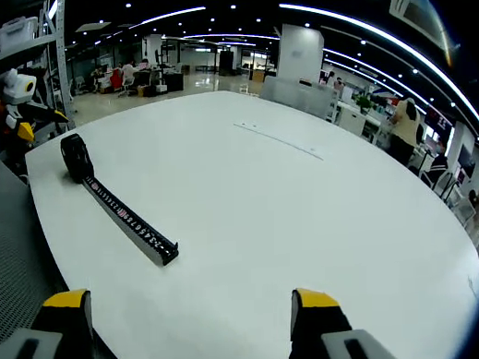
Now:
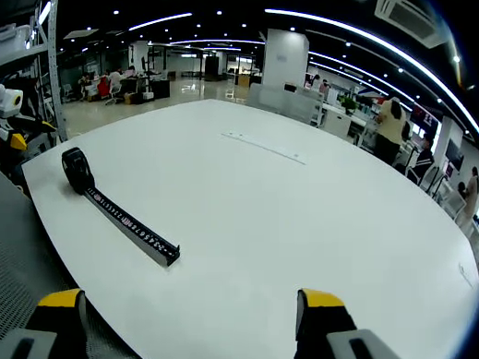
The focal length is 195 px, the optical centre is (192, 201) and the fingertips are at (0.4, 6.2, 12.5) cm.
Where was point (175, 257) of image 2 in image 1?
[172, 256]
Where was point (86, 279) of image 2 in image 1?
[74, 276]
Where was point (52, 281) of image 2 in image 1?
[41, 278]
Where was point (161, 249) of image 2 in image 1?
[157, 246]
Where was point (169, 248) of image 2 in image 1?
[166, 245]
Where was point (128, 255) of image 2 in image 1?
[123, 251]
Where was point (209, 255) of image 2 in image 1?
[211, 254]
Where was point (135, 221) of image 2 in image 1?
[131, 212]
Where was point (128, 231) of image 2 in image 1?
[123, 223]
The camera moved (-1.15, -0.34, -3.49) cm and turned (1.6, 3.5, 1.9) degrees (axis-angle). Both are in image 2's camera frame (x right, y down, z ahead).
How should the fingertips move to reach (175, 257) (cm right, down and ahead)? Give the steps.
Same point in image 1: (172, 256)
Lens distortion: small
Without the rotation = (172, 256) rotated by (-1.6, -3.5, -1.9) degrees = (162, 263)
Shift in x = 162 - 175 = -13 px
Pixels from centre = 162 - 192 = -30 px
Depth = (focal length · move right - pixels from centre · move ahead) / shift = (195 · (-1.15) - (-30) · (-3.49)) / (-13) = (-224.25 - 104.7) / (-13) = -328.95 / (-13) = 25.3 cm
Right of the camera ≈ -2.3 cm
Down from the camera ≈ 7.4 cm
Offset = (right, down, depth) - fingertips = (-2.3, 7.4, 25.3) - (0.4, 6.2, 12.5) = (-2.7, 1.2, 12.8) cm
Between the fingers? no
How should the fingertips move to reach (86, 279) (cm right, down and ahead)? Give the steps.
Same point in image 1: (74, 276)
Lens distortion: too large to triangulate
Depth ≈ 22.3 cm
Right of the camera ≈ -14.5 cm
Down from the camera ≈ 10.5 cm
Offset = (right, down, depth) - fingertips = (-14.5, 10.5, 22.3) - (0.4, 6.2, 12.5) = (-14.9, 4.3, 9.8) cm
Between the fingers? no
